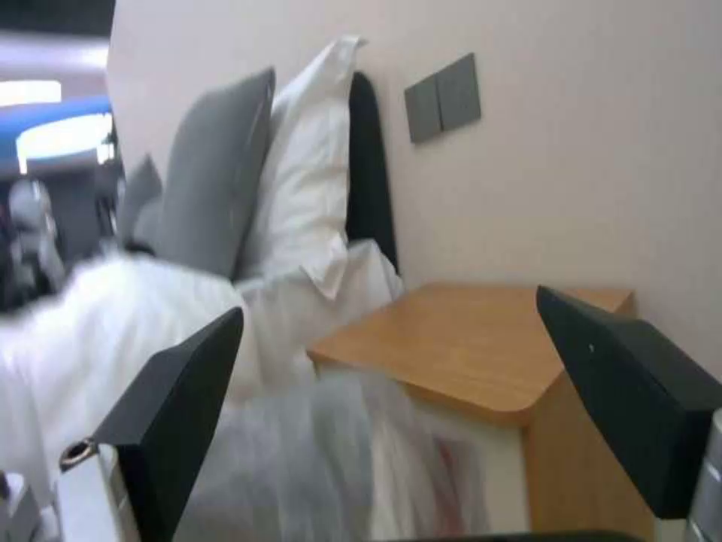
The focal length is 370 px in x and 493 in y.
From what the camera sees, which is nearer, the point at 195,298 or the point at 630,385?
the point at 630,385

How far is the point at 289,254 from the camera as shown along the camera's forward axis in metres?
0.78

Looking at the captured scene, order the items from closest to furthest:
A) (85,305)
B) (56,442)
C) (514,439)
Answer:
(514,439)
(56,442)
(85,305)

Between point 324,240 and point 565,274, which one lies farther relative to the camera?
point 324,240

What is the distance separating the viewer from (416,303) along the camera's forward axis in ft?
2.35

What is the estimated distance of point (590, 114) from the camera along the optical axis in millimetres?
540

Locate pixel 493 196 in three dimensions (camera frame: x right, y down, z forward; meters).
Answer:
(0.250, -0.110, 0.687)

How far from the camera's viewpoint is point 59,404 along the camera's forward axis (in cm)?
42.2

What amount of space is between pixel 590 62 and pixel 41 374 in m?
0.79

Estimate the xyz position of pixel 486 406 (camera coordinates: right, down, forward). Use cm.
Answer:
(12.0, 9.5, 35.0)

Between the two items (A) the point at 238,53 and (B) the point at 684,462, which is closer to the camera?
(B) the point at 684,462

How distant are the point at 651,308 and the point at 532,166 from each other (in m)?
0.24

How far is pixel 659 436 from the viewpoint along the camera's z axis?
2.99 inches

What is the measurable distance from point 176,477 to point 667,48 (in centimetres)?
62.8

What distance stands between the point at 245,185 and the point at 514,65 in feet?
1.81

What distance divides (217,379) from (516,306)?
547 millimetres

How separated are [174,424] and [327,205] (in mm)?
734

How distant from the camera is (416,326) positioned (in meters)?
0.60

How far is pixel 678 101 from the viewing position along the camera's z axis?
1.515 feet

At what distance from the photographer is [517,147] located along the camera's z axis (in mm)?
635

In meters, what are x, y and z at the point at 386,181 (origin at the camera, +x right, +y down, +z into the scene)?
(0.061, -0.169, 0.888)

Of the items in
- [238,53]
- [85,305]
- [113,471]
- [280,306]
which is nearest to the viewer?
[113,471]

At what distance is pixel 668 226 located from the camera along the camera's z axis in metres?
0.49
